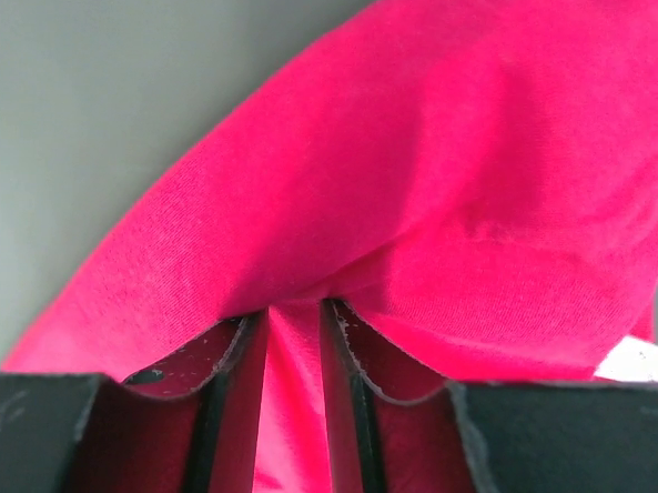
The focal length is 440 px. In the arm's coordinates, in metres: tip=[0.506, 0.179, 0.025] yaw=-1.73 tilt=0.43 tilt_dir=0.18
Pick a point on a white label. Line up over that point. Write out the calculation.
White label: pixel (630, 359)
Going straight down, the gripper lands at: (292, 290)
Error right in the picture ≈ 0.117 m
Error up in the picture ≈ -0.019 m
Picture right, in the arm's axes = (cos(yaw), sin(yaw)) = (cos(-1.73), sin(-1.73)) = (-0.159, -0.987)
Picture up, in the arm's axes = (-sin(yaw), cos(yaw)) = (0.987, -0.159)
Move = error right × picture right + error up × picture up = 0.117 × (-0.159, -0.987) + (-0.019) × (0.987, -0.159) = (-0.037, -0.112) m
New position = tip + move = (0.506, 0.179) + (-0.037, -0.112) = (0.469, 0.067) m
Distance to move = √((-0.037)² + (-0.112)²) = 0.118 m
Lined up to begin with (within 0.02 m)? 0.118 ≥ 0.02, so no
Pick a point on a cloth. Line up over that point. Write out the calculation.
Cloth: pixel (414, 183)
Going straight down, the gripper lands at: (292, 290)
Error right in the picture ≈ 0.034 m
Error up in the picture ≈ 0.044 m
Picture right, in the arm's axes = (cos(yaw), sin(yaw)) = (cos(-1.73), sin(-1.73)) = (-0.159, -0.987)
Picture up, in the arm's axes = (-sin(yaw), cos(yaw)) = (0.987, -0.159)
Move = error right × picture right + error up × picture up = 0.034 × (-0.159, -0.987) + 0.044 × (0.987, -0.159) = (0.038, -0.041) m
New position = tip + move = (0.506, 0.179) + (0.038, -0.041) = (0.544, 0.138) m
Distance to move = √(0.038² + (-0.041)²) = 0.056 m
Lined up to begin with (within 0.02 m)? 0.056 ≥ 0.02, so no
